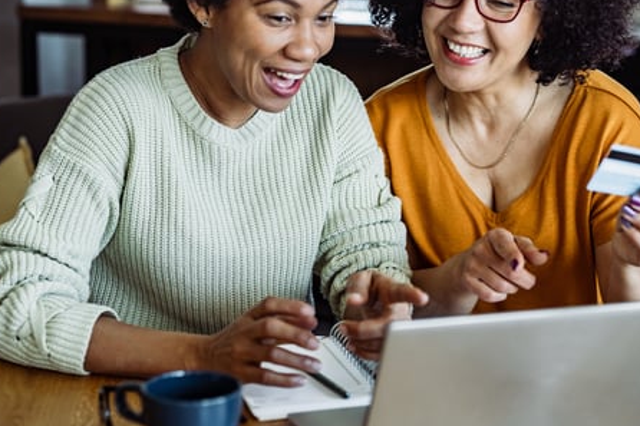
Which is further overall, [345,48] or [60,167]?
[345,48]

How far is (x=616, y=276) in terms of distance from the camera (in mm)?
1548

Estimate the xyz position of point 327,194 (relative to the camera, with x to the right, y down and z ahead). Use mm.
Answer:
(11, -26, 1605)

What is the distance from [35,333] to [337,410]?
353mm

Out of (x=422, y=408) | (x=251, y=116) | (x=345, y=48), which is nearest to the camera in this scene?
(x=422, y=408)

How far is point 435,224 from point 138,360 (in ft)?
2.13

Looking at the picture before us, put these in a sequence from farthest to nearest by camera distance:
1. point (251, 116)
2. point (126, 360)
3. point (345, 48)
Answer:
1. point (345, 48)
2. point (251, 116)
3. point (126, 360)

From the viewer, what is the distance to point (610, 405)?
102 cm

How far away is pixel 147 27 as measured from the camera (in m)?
4.02

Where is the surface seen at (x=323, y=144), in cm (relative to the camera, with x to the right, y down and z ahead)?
(1, -10, 162)

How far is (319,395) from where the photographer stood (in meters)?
1.19

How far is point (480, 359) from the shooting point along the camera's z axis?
0.94 metres

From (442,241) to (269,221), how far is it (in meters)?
0.32

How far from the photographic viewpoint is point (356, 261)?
158 centimetres

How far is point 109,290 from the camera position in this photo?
160 centimetres

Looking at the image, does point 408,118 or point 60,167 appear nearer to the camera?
point 60,167

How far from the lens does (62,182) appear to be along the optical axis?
1.42 metres

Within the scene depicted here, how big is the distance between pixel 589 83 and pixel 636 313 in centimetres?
87

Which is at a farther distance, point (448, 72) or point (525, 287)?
point (448, 72)

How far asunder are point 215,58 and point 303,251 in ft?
0.95

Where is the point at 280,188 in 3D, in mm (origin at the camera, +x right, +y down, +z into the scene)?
(-53, -33, 1586)

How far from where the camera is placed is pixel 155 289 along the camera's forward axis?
5.16 ft

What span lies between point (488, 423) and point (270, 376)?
0.28 metres
